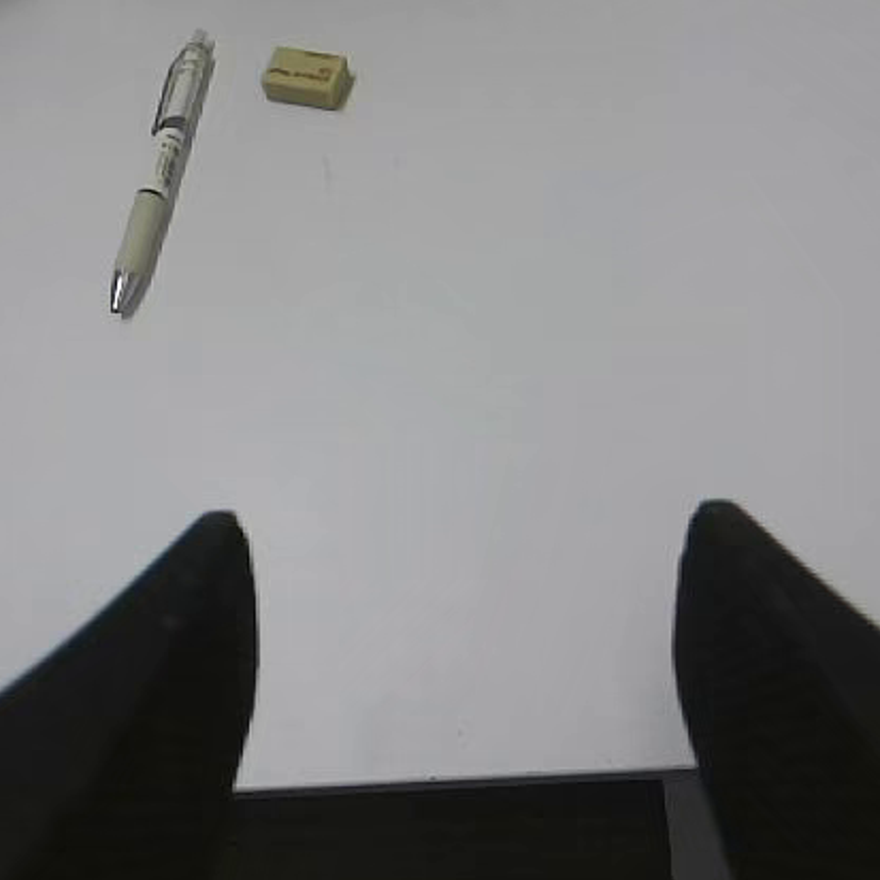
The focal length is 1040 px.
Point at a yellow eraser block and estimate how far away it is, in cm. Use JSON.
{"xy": [301, 77], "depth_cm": 42.9}
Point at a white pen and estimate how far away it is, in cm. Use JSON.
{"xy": [188, 77], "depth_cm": 44.5}
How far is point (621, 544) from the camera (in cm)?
33.2
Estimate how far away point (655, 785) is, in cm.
30.6
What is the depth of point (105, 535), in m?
0.346
